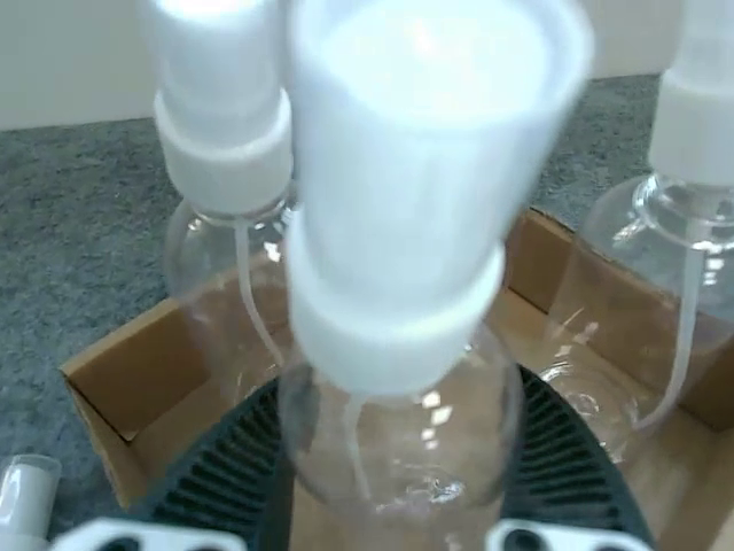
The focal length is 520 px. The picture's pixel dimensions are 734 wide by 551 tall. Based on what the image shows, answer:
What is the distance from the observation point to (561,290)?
0.647 feet

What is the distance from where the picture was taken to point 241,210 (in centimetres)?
9.7

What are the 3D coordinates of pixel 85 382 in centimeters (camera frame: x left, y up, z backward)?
(8.7, -3.2, -15.4)

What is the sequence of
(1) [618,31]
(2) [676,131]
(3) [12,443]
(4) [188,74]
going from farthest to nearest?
(1) [618,31] > (3) [12,443] > (2) [676,131] > (4) [188,74]

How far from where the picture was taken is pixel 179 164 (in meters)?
0.088

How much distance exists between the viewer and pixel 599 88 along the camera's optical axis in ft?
1.051

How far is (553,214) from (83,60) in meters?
0.267

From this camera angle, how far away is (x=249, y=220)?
4.21 inches

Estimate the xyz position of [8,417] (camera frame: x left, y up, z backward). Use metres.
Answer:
(0.136, -0.051, -0.189)

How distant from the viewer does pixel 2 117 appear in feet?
1.004

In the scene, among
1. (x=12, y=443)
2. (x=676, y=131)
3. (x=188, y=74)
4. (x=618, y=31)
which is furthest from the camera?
(x=618, y=31)

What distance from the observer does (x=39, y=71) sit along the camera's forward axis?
0.289 metres

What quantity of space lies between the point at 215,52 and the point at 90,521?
0.160 meters

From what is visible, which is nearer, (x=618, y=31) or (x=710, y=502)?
(x=710, y=502)

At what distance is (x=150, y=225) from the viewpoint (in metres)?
0.253

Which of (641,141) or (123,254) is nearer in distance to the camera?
(123,254)

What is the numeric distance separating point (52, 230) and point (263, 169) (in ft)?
0.701

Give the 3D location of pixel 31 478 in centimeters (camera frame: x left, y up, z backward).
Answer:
(10.8, -6.3, -16.0)

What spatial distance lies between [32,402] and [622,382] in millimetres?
217

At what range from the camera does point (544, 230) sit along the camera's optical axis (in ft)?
0.625

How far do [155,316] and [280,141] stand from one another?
9.8cm

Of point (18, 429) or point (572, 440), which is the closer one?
point (572, 440)

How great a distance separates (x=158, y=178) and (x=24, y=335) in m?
0.103
